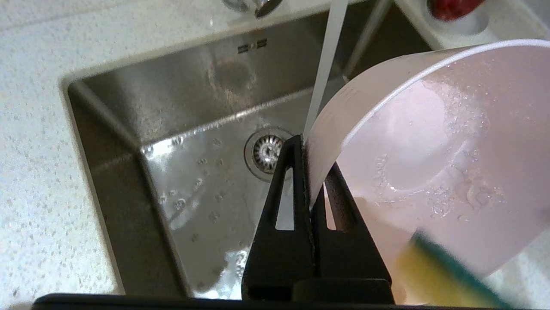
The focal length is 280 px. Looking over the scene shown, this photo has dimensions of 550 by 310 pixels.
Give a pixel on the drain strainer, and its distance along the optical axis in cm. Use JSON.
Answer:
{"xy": [267, 151], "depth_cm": 56.3}

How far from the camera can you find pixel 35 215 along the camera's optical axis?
0.878ft

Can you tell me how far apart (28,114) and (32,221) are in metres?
0.124

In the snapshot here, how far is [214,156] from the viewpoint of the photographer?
1.802 ft

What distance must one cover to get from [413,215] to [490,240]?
0.042 m

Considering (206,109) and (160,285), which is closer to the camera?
(160,285)

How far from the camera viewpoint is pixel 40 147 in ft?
0.962

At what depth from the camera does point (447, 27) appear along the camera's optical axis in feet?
1.412

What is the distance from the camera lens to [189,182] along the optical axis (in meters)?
0.528

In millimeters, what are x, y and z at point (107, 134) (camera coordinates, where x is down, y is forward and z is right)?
(-36, 407, -248)

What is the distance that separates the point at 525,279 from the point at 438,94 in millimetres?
307

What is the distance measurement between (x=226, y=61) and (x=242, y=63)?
0.030m

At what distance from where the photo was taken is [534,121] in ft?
0.455

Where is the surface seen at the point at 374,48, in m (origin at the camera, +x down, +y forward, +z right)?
(-0.211, 0.531, 0.190)

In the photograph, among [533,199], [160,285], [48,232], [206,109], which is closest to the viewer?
[533,199]

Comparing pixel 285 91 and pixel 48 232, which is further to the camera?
pixel 285 91

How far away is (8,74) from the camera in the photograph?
0.319 meters

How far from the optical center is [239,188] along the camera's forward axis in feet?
1.751
